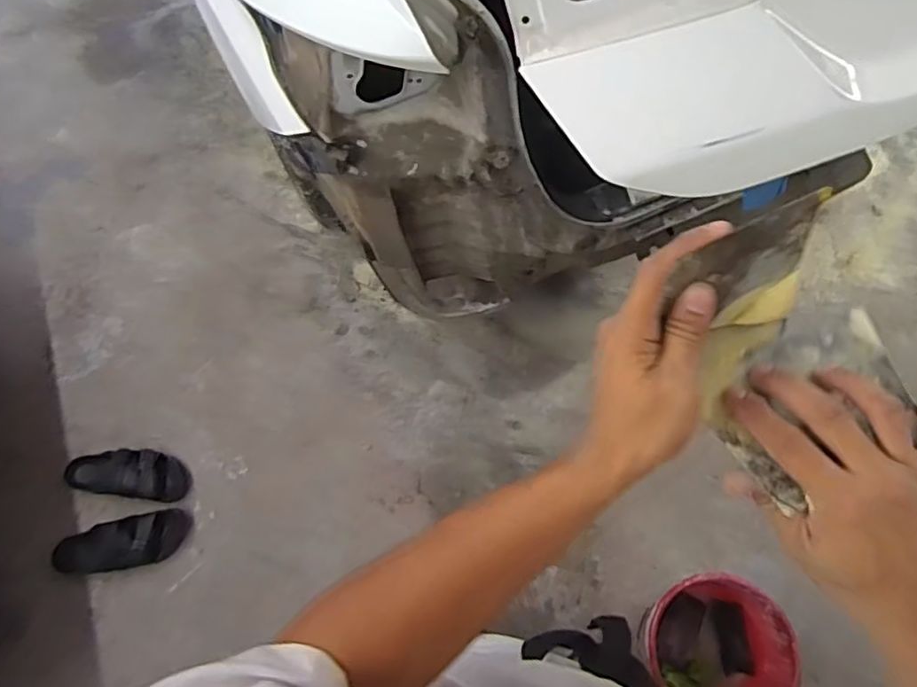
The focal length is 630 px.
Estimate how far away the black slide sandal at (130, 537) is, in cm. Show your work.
Opposite edges: (51, 557), (191, 529)
Physical span: about 33.1 cm
Span in the image = sqrt((191 - 51)^2 + (557 - 529)^2) = 143 px
Distance from the camera = focal length * physical span / span in the image = 630 * 33.1 / 143 = 145.8 cm
